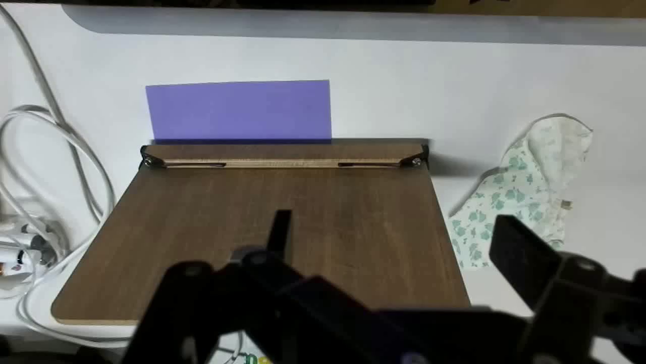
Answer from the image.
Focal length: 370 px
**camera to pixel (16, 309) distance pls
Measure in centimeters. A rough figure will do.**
64

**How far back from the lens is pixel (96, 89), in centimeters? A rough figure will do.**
53

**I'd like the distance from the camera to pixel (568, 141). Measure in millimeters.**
524

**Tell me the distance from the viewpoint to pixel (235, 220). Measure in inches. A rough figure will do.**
17

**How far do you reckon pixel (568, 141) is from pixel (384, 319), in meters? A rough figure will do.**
0.56

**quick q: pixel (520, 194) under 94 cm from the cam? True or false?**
True.

